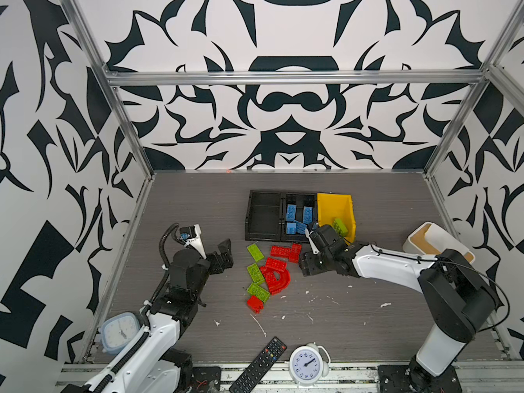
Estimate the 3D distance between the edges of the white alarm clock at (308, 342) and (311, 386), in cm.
9.9
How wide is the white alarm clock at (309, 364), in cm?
11.2
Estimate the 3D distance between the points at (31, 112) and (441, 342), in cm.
101.9
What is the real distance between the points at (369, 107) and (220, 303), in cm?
83.6
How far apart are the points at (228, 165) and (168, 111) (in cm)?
31.8
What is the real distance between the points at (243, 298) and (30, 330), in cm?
51.0
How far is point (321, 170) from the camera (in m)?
1.287
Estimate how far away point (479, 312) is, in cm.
48.1
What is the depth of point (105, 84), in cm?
95.5
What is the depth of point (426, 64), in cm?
96.1
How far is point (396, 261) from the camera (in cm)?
57.8
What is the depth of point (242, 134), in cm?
115.2
